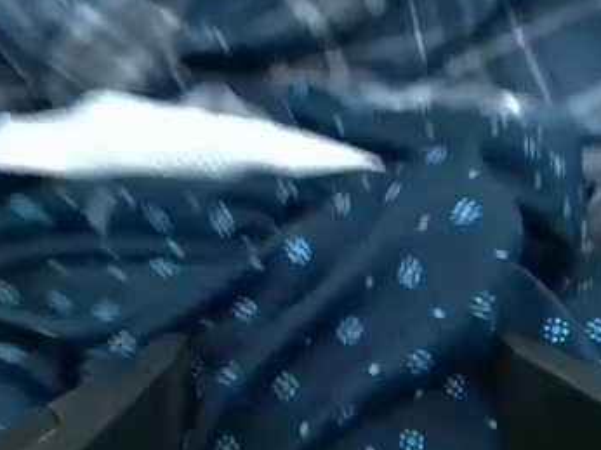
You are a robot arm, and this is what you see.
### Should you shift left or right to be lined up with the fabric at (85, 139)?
Left.

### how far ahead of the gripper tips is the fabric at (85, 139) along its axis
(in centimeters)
4.1 centimeters.

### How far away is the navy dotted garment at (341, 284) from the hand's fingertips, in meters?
0.016 meters.

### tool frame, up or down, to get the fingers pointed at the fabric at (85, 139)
Up.

